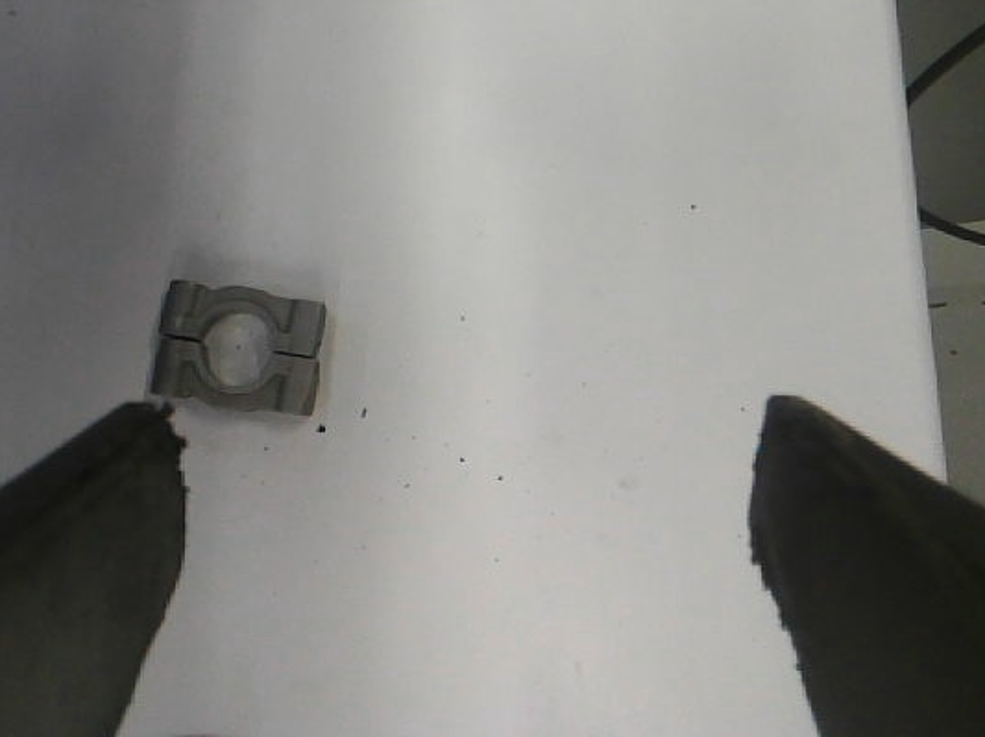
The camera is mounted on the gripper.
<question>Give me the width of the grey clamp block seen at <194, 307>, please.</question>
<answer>Around 5.1 centimetres</answer>
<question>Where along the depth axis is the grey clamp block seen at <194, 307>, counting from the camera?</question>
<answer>Around 30.0 centimetres</answer>
